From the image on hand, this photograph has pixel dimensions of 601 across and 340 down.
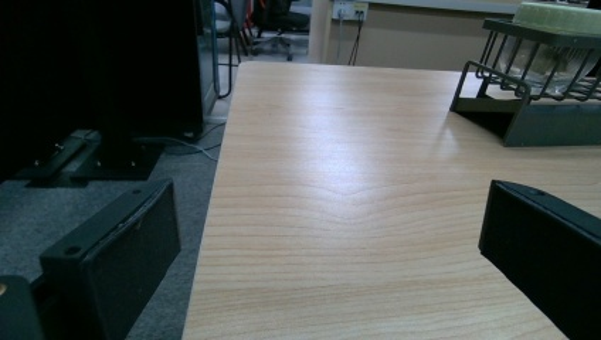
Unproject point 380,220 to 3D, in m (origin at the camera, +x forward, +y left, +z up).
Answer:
(0.199, -0.052, -0.032)

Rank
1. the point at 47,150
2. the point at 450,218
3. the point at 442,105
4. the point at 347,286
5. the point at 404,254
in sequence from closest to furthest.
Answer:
the point at 347,286 → the point at 404,254 → the point at 450,218 → the point at 442,105 → the point at 47,150

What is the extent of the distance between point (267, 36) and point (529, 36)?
3686 millimetres

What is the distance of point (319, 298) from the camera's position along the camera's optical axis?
14.9 cm

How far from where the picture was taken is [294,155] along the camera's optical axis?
0.848ft

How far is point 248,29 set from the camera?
127.26 inches

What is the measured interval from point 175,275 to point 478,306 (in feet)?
2.979

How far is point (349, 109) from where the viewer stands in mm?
354

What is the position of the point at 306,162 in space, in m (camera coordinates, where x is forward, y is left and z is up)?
(0.251, -0.005, 0.007)

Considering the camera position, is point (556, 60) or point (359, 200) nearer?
point (359, 200)

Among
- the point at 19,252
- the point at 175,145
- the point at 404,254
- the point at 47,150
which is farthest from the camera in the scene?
the point at 175,145

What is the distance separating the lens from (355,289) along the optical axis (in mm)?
154

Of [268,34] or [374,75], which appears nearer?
[374,75]

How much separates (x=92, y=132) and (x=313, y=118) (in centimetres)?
156.6

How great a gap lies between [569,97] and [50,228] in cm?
132.8

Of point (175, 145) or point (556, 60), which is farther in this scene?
point (175, 145)

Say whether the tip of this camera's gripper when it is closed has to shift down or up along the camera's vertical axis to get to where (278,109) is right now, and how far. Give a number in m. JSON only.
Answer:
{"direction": "up", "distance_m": 0.074}

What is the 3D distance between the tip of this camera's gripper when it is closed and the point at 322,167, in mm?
133

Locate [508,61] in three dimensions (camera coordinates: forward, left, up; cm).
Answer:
(30.5, -20.7, 10.9)

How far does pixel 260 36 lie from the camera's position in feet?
11.714

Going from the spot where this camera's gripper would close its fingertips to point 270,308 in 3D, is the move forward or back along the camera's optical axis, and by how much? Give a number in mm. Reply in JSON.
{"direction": "forward", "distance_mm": 29}

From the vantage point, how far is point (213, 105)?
6.064 ft

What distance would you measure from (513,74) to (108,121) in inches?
52.36

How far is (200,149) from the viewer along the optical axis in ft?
4.910

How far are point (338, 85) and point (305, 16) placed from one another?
9.508ft

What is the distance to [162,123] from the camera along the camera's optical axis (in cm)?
141.8

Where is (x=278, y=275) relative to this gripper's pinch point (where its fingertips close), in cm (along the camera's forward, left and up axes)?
(4.5, 2.1, -4.7)
